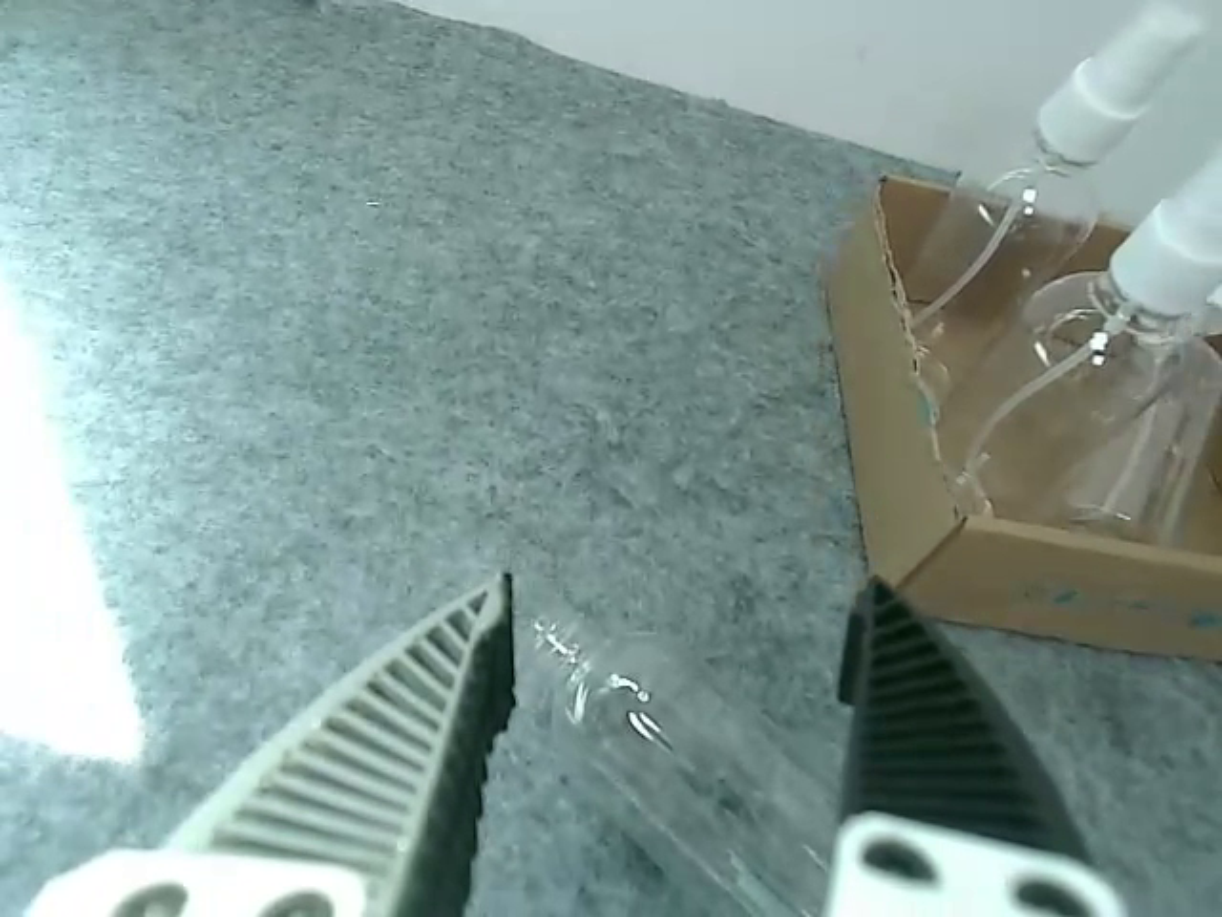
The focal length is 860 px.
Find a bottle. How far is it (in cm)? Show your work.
Position in the image: (701, 807)
Endpoints: (621, 823), (738, 705)
Span in pixels = sqrt((738 - 621)^2 + (823 - 705)^2) = 166 px
True span ≈ 5.3 cm
Distance from the camera = focal length * true span / span in pixels = 860 * 5.3 / 166 = 27.5 cm
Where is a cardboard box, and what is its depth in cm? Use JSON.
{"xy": [986, 572], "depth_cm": 27.5}
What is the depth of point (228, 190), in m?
0.36
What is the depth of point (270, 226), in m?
0.35
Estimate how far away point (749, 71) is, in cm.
50.1
